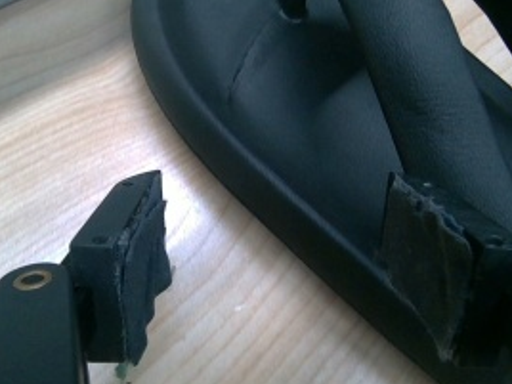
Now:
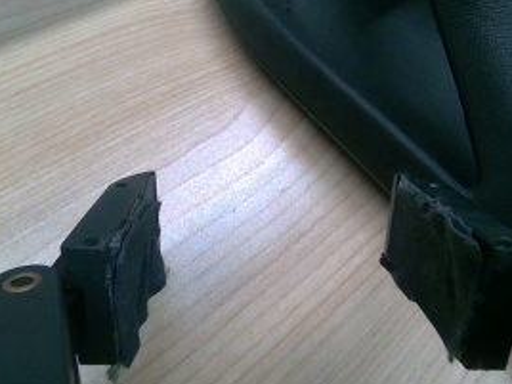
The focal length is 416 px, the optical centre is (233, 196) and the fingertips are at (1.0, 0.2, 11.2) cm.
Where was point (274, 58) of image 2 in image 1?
[216, 159]
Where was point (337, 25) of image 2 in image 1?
[283, 115]
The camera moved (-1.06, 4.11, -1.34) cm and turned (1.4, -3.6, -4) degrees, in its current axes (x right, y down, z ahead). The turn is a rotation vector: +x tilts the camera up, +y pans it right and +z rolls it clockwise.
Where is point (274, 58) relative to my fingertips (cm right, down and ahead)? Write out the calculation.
Same point in image 1: (216, 159)
Lens distortion: small
Corrected for the turn = (216, 159) rotated by (-1.4, 3.6, 4) degrees = (244, 169)
Parallax in y = 169 - 58 = 111 px
Pixels from centre = 169 - 196 = -27 px
Depth = (focal length × move down - pixels from centre × move ahead) / parallax = (416 × 4.11 - (-27) × (-1.34)) / 111 = (1709.76 - 36.18) / 111 = 1673.58 / 111 = 15.1 cm
Right of the camera = (x - centre x) × depth / focal length = (274 - 233) × 15.1 / 416 = 1.5 cm
Down from the camera = (y - centre y) × depth / focal length = (58 - 196) × 15.1 / 416 = -5.0 cm
Offset = (right, down, depth) - fingertips = (1.5, -5.0, 15.1) - (1.0, 0.2, 11.2) = (0.5, -5.2, 3.9) cm
Would closing now pinch that exact spot? no
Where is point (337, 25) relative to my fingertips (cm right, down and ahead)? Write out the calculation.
Same point in image 1: (283, 115)
Lens distortion: small
Corrected for the turn = (283, 115) rotated by (-1.4, 3.6, 4) degrees = (315, 129)
Parallax in y = 129 - 25 = 104 px
Pixels from centre = 129 - 196 = -67 px
Depth = (focal length × move down - pixels from centre × move ahead) / parallax = (416 × 4.11 - (-67) × (-1.34)) / 104 = (1709.76 - 89.78) / 104 = 1619.98 / 104 = 15.6 cm
Right of the camera = (x - centre x) × depth / focal length = (337 - 233) × 15.6 / 416 = 3.9 cm
Down from the camera = (y - centre y) × depth / focal length = (25 - 196) × 15.6 / 416 = -6.4 cm
Offset = (right, down, depth) - fingertips = (3.9, -6.4, 15.6) - (1.0, 0.2, 11.2) = (2.9, -6.6, 4.4) cm
Would closing now pinch that exact spot? no
